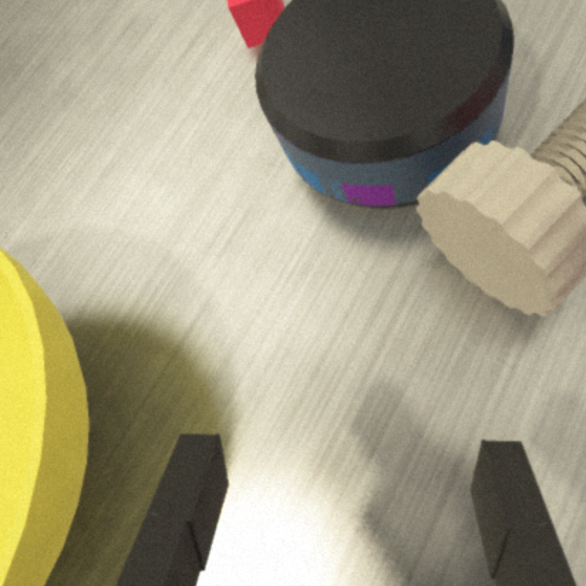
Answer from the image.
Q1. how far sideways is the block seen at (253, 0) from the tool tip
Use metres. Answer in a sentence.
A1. The lateral shift required before the jaws line up with the block seen at (253, 0) is 0.04 m left.

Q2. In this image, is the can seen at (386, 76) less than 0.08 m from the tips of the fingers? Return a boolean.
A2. false

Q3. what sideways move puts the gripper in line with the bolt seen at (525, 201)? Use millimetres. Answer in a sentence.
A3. Measured sideways from the fingers, the position of the bolt seen at (525, 201) is 40 mm right.

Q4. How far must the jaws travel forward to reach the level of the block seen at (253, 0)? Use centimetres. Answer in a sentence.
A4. The approach depth from the fingertips to the block seen at (253, 0) is about 16 cm.

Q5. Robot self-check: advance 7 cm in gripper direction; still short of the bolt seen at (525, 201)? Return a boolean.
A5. false

